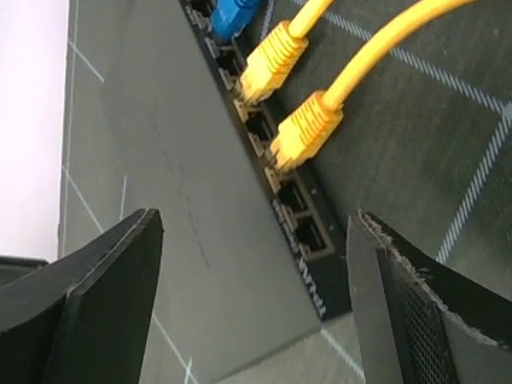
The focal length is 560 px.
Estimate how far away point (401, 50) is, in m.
0.165
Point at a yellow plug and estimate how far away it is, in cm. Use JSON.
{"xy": [306, 131], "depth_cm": 17.7}
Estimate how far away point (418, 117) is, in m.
0.163
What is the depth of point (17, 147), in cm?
48.4
